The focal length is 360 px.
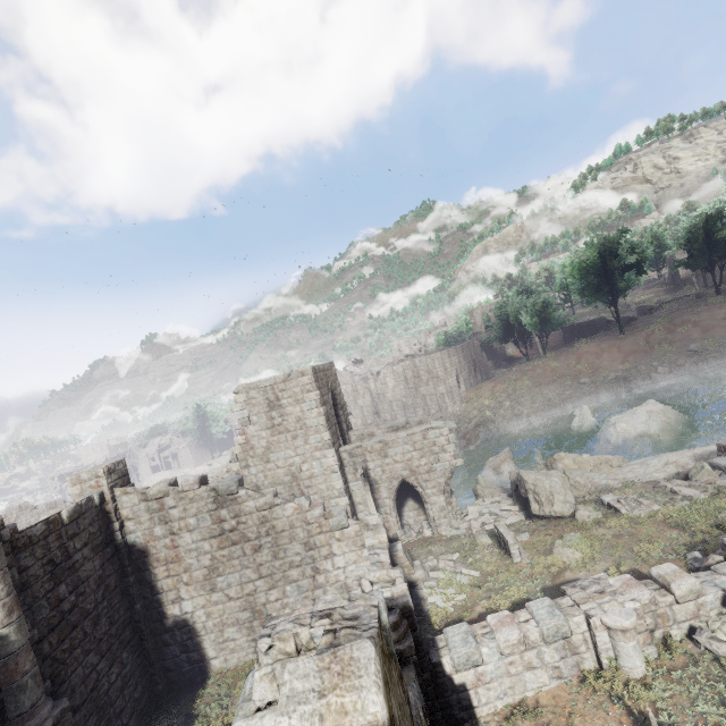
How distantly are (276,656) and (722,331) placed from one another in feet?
165

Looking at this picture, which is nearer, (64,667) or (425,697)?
(425,697)

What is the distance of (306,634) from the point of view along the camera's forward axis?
4.27 meters

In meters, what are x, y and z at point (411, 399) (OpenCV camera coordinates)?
(6.16, 4.71, 46.34)

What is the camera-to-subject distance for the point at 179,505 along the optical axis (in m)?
13.3

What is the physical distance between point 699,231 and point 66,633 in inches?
2409

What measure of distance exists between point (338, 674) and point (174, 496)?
12770 millimetres

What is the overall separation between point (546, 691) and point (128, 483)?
14874 millimetres

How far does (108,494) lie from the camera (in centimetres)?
1297

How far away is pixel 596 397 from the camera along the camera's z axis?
3712 centimetres

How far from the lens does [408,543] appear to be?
18391mm

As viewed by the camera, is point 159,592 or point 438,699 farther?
point 159,592

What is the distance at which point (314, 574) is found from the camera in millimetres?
13422

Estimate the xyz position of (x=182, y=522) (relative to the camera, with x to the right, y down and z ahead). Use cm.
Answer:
(-661, 582, 1327)

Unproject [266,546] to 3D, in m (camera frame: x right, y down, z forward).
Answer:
(-3.57, 6.73, 13.34)

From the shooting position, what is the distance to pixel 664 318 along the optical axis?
4184 cm

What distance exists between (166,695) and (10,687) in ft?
21.8

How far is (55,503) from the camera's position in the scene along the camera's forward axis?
29219mm

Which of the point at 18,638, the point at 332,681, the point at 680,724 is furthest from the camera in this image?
the point at 18,638

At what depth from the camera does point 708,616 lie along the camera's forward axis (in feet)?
29.2

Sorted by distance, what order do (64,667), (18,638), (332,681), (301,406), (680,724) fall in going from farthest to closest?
(301,406), (64,667), (18,638), (680,724), (332,681)

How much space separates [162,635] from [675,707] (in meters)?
15.1
